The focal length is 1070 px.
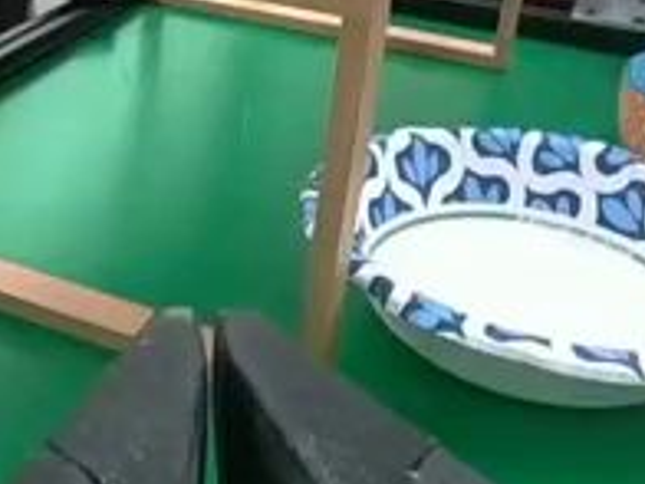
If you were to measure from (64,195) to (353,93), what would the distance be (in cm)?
20.8

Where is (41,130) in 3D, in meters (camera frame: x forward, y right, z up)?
(0.537, -0.146, 0.058)

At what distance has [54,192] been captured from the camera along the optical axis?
483 mm

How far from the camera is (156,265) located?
1.449 feet

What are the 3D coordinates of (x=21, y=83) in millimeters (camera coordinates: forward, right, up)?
(585, -171, 89)

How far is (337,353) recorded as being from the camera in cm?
40.5

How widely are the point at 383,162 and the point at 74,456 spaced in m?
0.40

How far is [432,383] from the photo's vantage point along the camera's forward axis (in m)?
0.40

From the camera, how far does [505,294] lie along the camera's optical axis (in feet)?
1.48

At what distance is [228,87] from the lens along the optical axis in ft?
2.01

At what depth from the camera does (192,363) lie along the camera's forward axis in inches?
3.62

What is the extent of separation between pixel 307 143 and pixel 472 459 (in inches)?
9.21

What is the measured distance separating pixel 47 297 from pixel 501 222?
20.6 centimetres

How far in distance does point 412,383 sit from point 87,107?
0.26 m

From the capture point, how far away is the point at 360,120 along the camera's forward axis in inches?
12.76

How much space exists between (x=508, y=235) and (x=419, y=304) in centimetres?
13.3

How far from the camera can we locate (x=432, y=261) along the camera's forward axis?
46.0cm

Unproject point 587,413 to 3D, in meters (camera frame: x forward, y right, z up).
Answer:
(0.398, 0.088, -0.058)
